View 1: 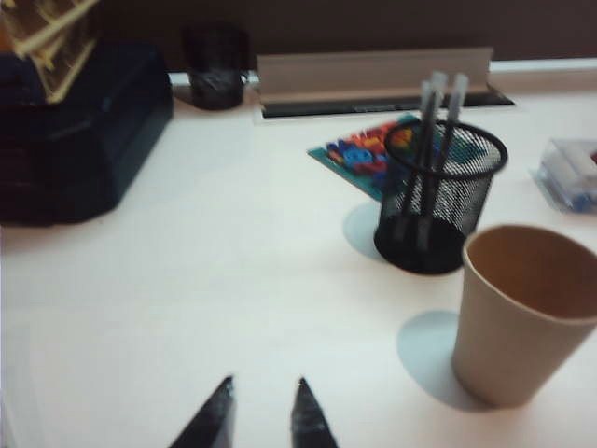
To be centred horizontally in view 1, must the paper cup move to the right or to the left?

left

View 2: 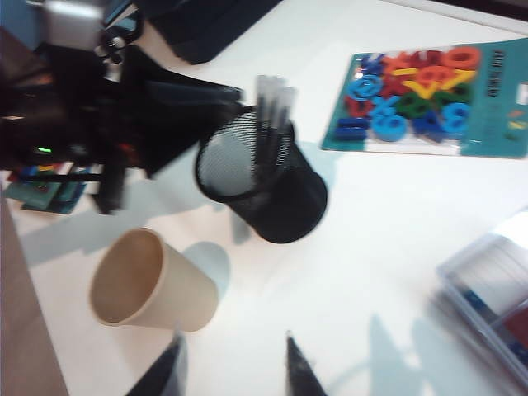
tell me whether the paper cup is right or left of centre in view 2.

left

